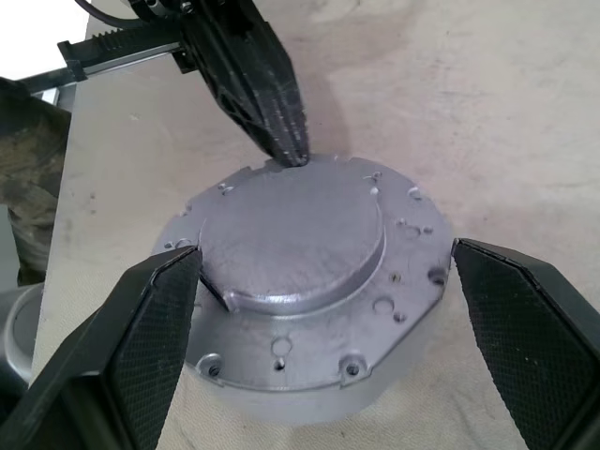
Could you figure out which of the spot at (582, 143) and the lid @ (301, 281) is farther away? spot at (582, 143)
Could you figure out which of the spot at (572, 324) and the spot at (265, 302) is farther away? spot at (265, 302)
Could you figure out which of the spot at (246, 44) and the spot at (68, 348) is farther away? spot at (246, 44)
